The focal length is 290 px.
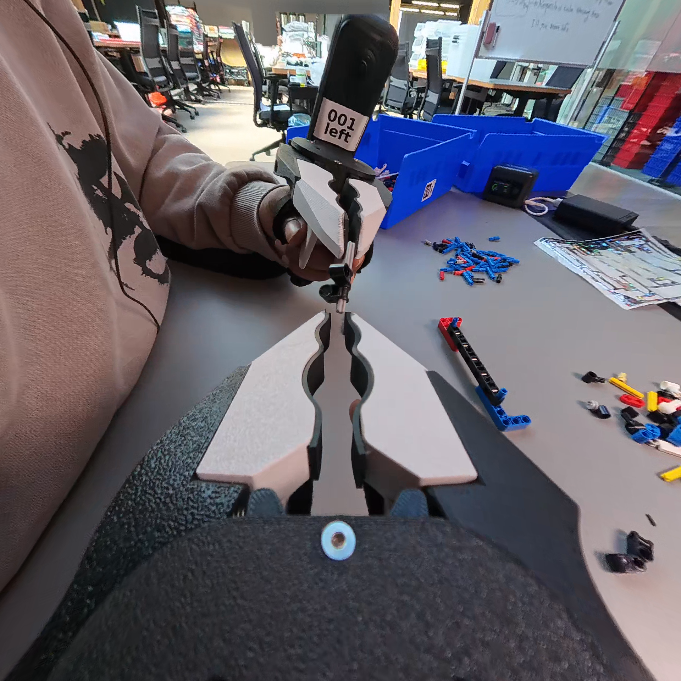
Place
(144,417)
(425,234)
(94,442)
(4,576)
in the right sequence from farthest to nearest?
(425,234)
(144,417)
(94,442)
(4,576)

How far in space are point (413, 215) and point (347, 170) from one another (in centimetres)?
30.5

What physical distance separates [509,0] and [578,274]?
9.639 ft

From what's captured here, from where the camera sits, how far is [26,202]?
0.15 m

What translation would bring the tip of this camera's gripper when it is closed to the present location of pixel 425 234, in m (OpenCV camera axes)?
(0.130, -0.147, 0.285)

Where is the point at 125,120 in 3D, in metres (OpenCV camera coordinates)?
(-0.216, -0.221, 0.287)

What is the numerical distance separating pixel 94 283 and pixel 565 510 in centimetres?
32.9

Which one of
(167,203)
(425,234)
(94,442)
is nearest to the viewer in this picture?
(94,442)

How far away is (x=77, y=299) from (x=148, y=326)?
0.06m

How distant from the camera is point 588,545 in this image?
16.2 cm

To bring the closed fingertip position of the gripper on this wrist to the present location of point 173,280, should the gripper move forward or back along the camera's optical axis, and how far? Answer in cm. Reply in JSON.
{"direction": "forward", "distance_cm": 16.9}

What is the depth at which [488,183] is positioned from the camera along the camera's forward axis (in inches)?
21.39

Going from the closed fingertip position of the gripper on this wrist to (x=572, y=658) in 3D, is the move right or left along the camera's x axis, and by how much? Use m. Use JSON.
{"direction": "right", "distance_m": 0.031}

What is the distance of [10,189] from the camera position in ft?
0.49

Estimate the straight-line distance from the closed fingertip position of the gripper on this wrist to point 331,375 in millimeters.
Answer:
96

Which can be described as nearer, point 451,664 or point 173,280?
point 451,664

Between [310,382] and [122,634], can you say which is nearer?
[122,634]

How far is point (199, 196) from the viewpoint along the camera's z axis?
0.30 m

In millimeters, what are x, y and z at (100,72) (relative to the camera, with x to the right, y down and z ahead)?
(-199, -222, 237)

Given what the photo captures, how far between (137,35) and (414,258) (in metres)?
5.16

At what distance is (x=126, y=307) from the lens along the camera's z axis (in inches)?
8.52

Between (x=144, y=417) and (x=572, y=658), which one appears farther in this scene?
(x=144, y=417)

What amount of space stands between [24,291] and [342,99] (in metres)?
0.24

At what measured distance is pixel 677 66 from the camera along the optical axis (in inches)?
124.70

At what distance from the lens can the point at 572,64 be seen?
2195 mm

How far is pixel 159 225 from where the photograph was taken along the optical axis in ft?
1.07

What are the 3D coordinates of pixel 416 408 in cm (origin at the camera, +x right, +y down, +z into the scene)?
(2.1, 1.9, 8.1)
